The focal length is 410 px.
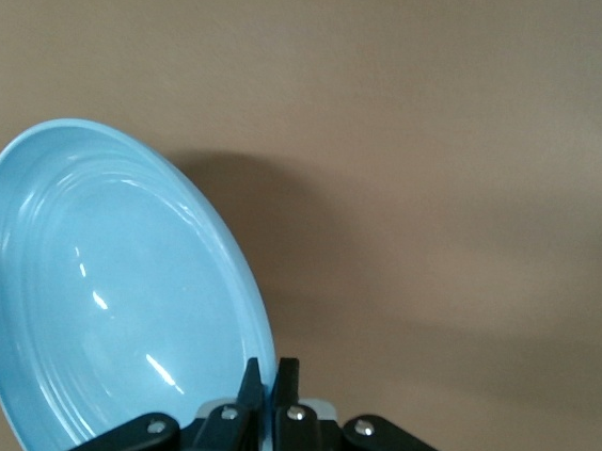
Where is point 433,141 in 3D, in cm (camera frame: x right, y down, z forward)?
(6.8, -4.3, 21.3)

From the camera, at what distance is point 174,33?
0.756 ft

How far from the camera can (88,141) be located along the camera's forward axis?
148mm

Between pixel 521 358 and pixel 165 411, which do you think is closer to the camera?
pixel 165 411

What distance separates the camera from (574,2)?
188 millimetres

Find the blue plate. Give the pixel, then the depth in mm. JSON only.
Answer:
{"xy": [98, 298], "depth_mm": 179}

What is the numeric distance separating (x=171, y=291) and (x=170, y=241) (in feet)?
0.071

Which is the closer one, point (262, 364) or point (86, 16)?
point (262, 364)

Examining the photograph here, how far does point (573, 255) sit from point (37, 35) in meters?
0.327

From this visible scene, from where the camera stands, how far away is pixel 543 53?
0.639 ft

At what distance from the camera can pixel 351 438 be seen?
0.105 m

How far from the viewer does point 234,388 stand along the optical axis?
0.163m

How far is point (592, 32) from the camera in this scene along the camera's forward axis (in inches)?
7.44

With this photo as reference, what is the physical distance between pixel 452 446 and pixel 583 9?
0.792 feet

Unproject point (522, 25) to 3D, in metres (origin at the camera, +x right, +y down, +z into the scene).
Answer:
(0.104, -0.095, 0.194)

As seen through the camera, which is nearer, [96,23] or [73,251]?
[73,251]

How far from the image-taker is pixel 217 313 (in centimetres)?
15.7

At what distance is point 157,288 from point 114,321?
30 millimetres
